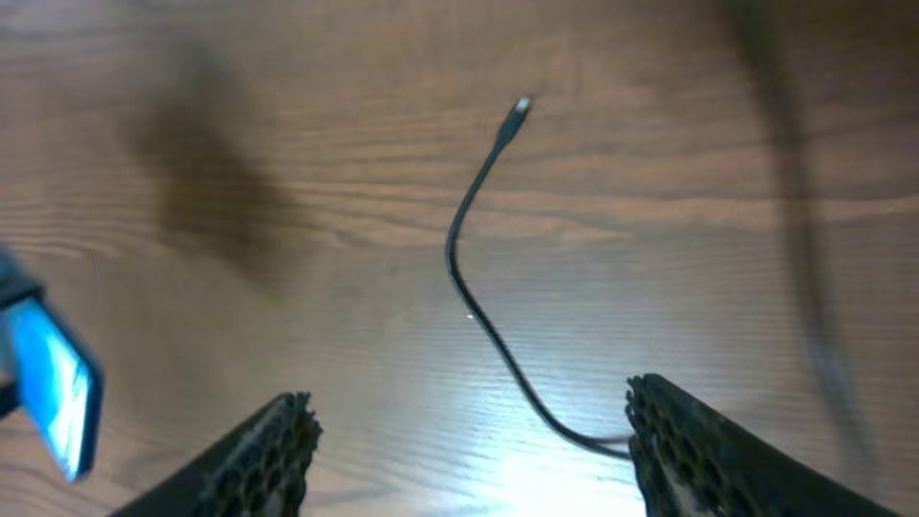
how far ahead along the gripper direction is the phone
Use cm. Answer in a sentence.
Measured along the approach axis, the fingertips are short of the phone by 12.1 cm.

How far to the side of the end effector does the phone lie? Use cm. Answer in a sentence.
The left/right gap between the gripper fingers and the phone measures 20.9 cm left.

